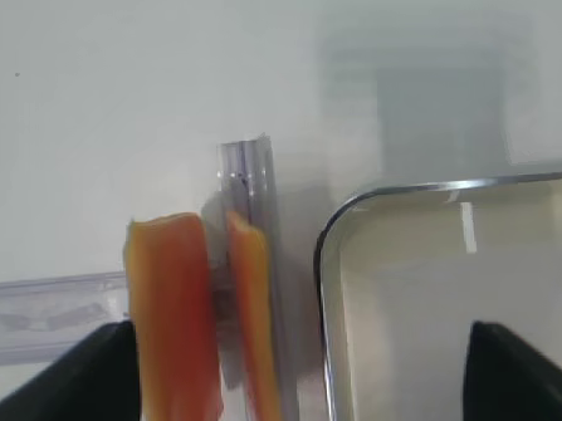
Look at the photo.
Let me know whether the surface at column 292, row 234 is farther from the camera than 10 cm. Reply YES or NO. YES.
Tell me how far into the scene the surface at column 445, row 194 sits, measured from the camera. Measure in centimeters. 25.0 cm.
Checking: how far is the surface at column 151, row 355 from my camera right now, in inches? 6.5 in.
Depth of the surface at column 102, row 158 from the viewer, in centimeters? 25.6 cm.
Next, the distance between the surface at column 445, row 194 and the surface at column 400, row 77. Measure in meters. 0.051 m.
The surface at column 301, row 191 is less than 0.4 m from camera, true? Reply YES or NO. YES.
